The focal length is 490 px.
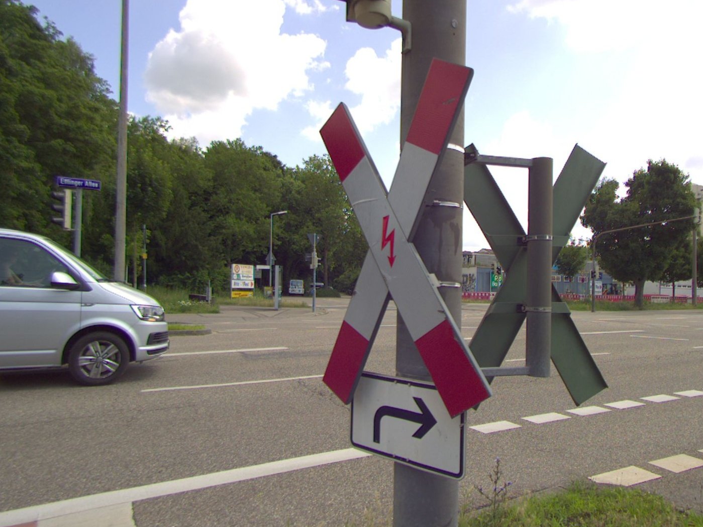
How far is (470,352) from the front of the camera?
30.8 ft

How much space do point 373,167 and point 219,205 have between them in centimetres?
6169

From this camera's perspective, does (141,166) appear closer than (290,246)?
Yes

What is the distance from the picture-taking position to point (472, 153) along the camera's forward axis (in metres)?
2.31

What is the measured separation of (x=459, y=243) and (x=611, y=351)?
9339 mm

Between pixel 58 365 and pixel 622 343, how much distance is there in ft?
36.4

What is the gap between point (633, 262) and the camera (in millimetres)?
38530

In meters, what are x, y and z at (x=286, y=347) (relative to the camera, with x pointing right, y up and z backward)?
(-1.25, -1.57, -9.69)

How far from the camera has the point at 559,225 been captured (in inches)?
92.9

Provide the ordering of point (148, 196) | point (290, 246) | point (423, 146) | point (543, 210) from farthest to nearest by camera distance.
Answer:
point (290, 246) > point (148, 196) > point (543, 210) > point (423, 146)

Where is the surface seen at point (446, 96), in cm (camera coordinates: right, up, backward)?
(34, 56, -174)

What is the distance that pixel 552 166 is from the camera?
2174 millimetres

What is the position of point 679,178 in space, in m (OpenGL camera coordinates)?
(27.70, 6.95, -40.00)

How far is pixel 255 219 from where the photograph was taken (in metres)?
60.2

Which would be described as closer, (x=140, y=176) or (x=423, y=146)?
(x=423, y=146)

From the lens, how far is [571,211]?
236cm

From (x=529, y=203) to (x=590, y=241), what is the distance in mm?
42519

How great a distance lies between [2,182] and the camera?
84.7ft

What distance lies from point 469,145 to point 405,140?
1.90ft

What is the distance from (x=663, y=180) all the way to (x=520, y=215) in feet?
142

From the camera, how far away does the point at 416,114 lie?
1.77m

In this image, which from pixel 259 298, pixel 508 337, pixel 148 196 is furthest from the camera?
pixel 259 298
